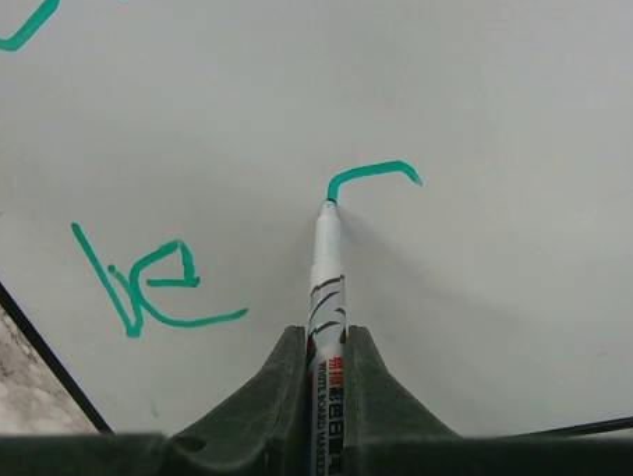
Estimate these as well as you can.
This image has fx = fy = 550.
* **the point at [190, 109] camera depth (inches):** 6.8
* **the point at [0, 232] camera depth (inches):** 8.0
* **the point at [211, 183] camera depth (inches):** 7.2
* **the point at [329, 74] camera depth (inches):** 6.4
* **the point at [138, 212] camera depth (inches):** 7.6
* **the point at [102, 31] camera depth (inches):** 6.4
